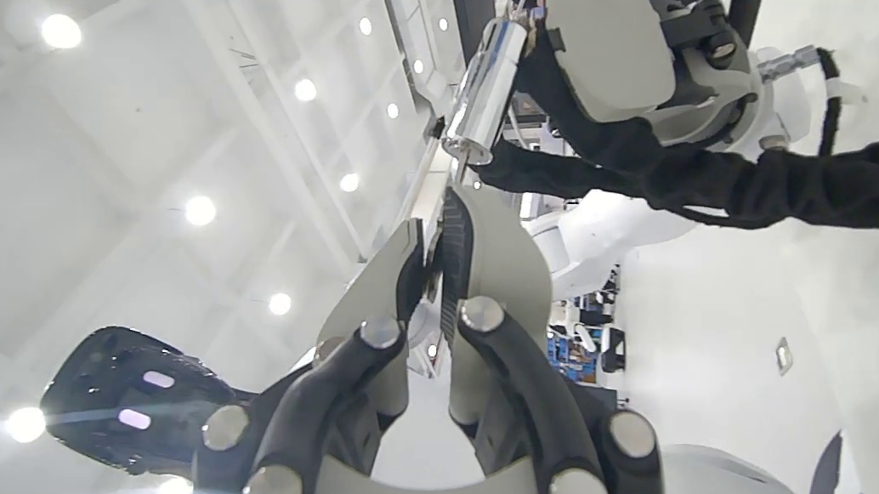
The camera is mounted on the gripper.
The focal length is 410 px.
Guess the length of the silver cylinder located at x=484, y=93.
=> 0.050m
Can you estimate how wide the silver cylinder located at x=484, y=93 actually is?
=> 0.016m
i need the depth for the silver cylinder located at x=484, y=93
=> 0.127m
